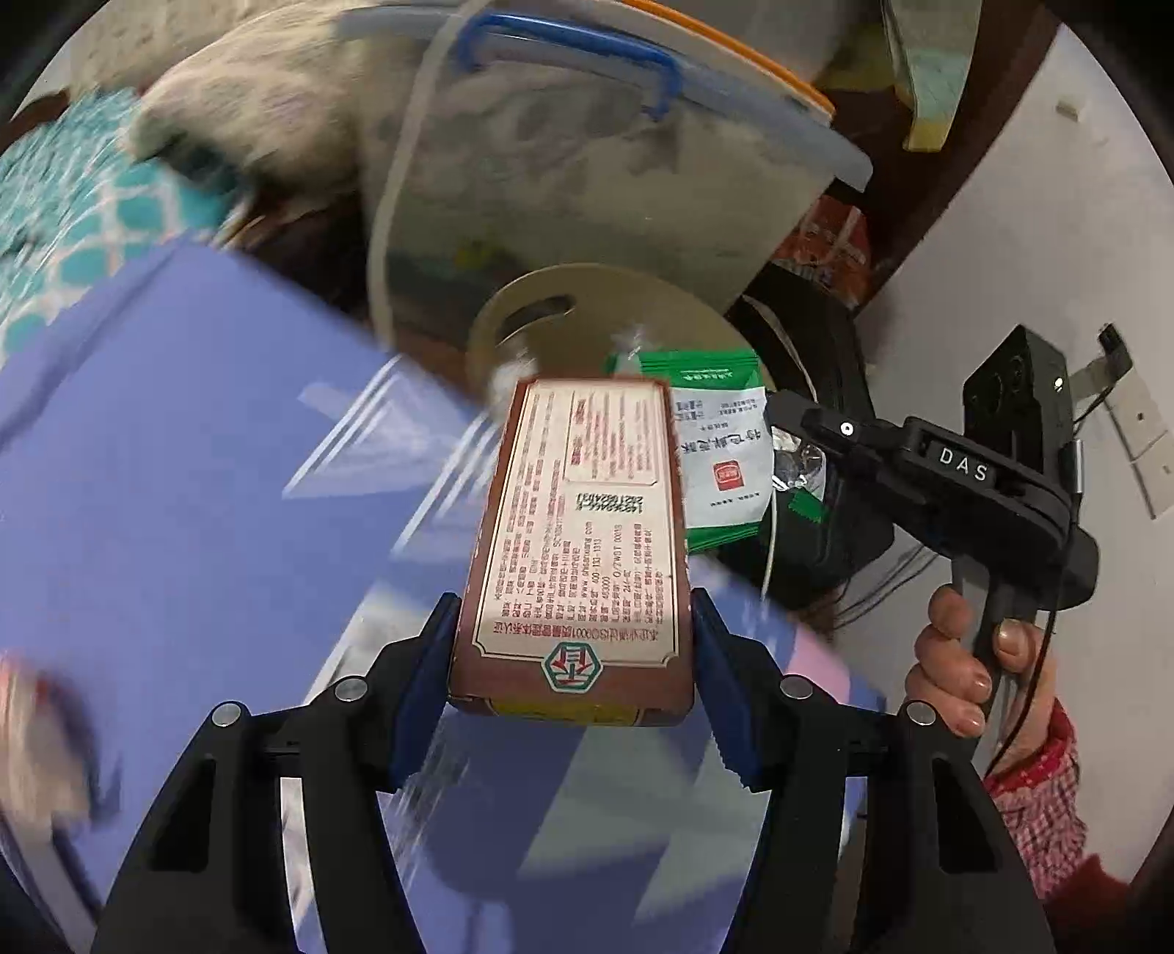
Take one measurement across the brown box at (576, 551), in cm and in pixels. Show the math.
Actual size ≈ 5.3 cm
Opposite edges: (475, 551), (684, 551)
Size in the image = 684 - 475 = 209 px
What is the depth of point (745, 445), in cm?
19.1
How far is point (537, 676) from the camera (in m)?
0.095
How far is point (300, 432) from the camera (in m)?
0.184
